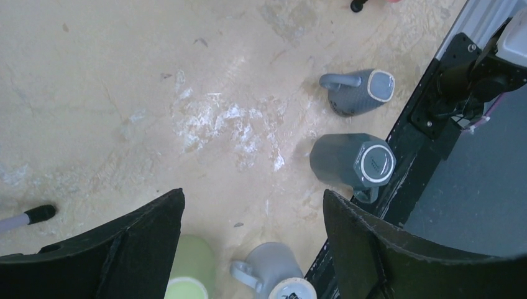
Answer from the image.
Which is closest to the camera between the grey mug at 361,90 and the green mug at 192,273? The green mug
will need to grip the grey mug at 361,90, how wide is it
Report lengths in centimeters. Roughly 6.2 centimeters
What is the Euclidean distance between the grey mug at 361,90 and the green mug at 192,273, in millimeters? Roughly 309 millimeters
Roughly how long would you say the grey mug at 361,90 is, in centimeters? Roughly 9.7 centimeters
